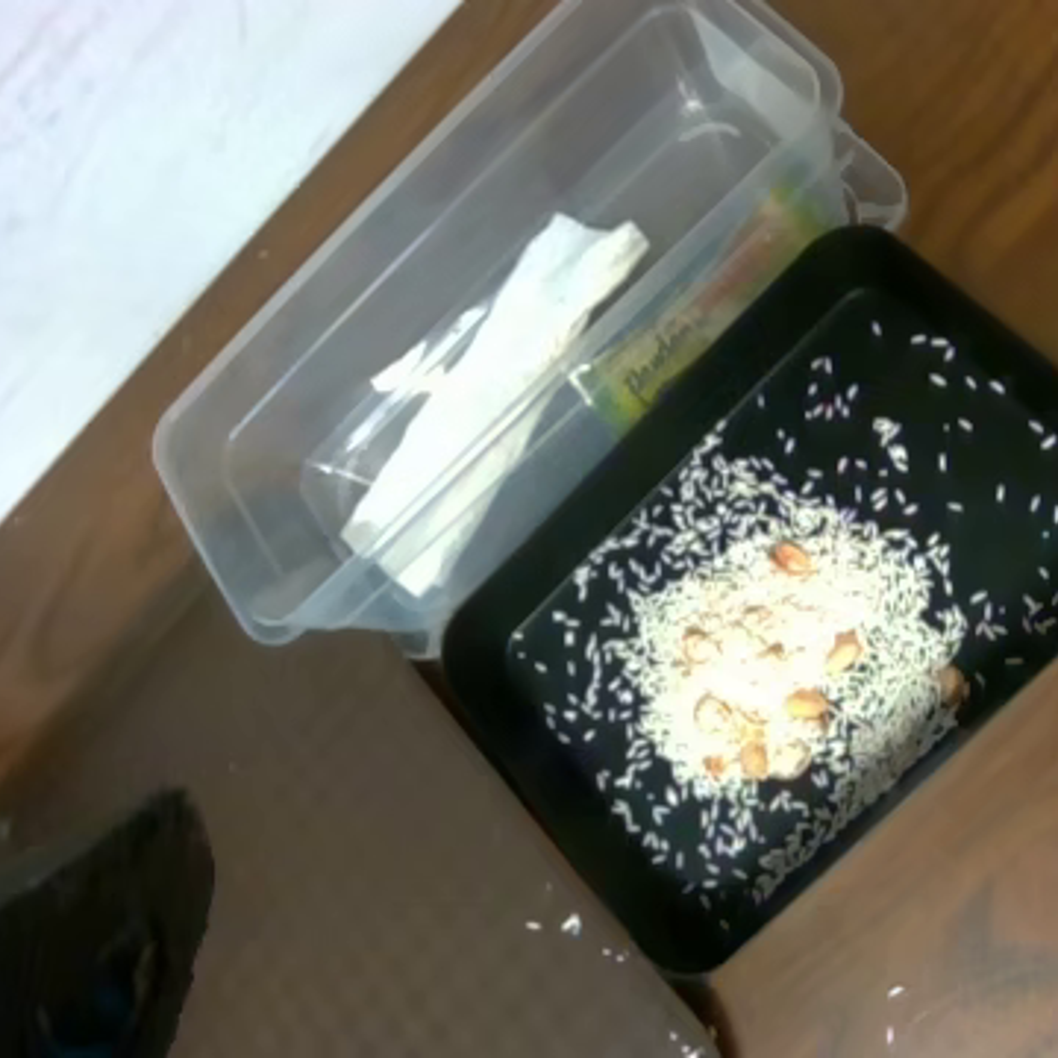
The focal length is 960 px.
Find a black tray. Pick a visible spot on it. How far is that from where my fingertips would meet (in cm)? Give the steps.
Where the fingertips would meet: pixel (665, 875), depth ≈ 9.5 cm
Black tray: pixel (1044, 454), depth ≈ 38.7 cm
Ahead = object depth − fingertip depth = 38.7 − 9.5 = 29.2 cm
Right of the fingertips ≈ 15.4 cm
Down from the fingertips ≈ -6.4 cm
Distance = √(ahead² + right² + down²) = √(29.2² + 15.4² + (-6.4)²) = 33.6 cm
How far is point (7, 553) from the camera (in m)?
0.598
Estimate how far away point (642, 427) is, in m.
0.423
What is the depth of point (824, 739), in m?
0.394
